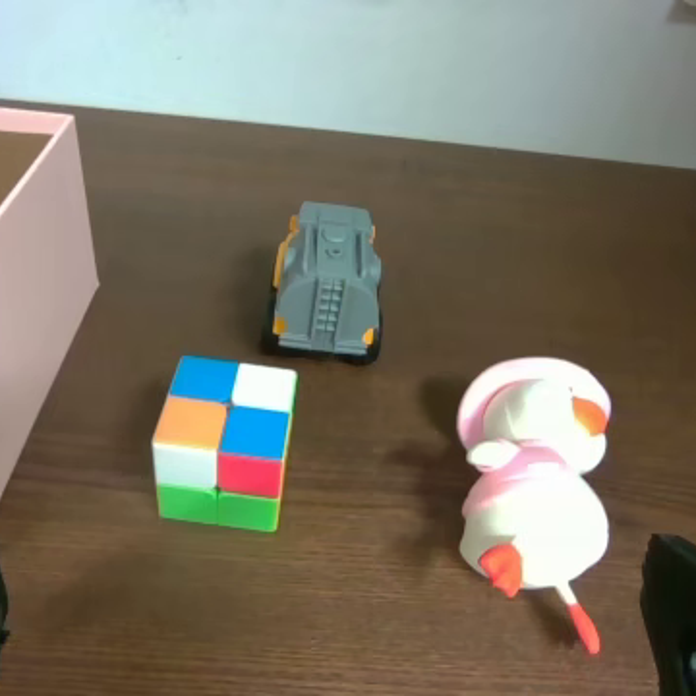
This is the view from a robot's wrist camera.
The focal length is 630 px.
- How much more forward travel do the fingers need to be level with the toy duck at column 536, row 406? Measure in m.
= 0.166
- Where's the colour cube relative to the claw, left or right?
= left
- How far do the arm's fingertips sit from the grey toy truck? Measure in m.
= 0.217
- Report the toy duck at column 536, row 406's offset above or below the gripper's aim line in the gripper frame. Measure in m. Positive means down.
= 0.066
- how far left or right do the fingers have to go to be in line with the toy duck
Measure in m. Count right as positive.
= 0.099
